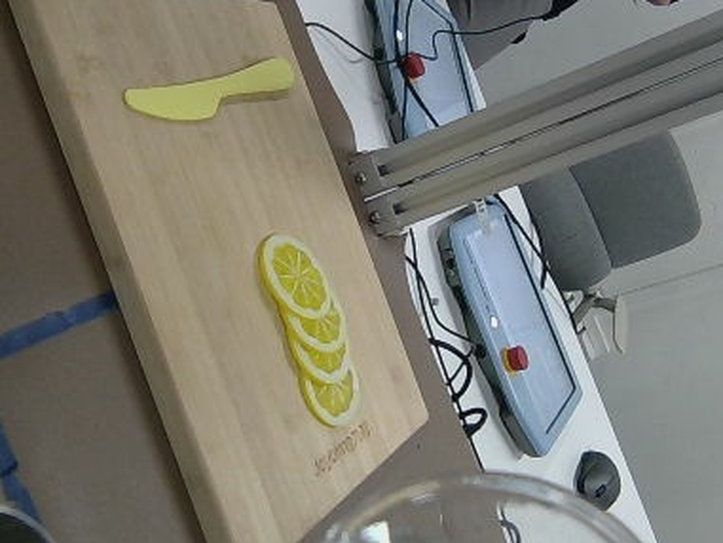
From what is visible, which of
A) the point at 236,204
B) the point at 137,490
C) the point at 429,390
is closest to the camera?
the point at 137,490

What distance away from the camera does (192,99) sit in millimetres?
518

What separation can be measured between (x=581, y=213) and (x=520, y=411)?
118.6 centimetres

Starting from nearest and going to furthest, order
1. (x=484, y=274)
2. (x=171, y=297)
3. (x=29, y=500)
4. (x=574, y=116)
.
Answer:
(x=29, y=500), (x=171, y=297), (x=574, y=116), (x=484, y=274)

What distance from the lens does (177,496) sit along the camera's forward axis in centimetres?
44.9

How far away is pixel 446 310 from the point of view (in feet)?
3.298

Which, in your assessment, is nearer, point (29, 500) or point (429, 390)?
point (29, 500)

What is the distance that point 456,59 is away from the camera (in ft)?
3.969

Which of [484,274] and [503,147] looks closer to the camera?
[503,147]

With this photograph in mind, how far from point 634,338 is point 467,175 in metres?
2.103

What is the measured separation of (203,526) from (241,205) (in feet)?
0.611

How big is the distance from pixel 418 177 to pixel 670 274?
2025mm

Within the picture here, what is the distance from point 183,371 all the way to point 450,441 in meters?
0.313

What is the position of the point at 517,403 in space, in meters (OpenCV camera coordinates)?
(0.183, 0.155, 1.034)

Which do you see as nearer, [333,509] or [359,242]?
[333,509]

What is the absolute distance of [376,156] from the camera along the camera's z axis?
67.8 centimetres

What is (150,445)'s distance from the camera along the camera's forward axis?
17.48 inches

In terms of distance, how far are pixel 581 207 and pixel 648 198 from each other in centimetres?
16.0

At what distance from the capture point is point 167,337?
0.451m

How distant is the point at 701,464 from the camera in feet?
8.552

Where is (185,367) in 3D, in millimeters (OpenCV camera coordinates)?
(-90, 48, 454)

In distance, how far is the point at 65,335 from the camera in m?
0.419

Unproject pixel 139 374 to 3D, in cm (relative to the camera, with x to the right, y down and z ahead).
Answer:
(-11.1, 5.2, 45.0)
